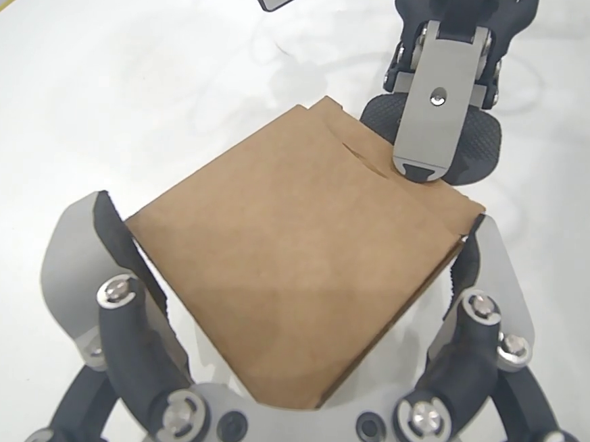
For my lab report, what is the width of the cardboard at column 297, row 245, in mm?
approximately 83 mm
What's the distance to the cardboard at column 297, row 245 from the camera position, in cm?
approximately 10.4 cm
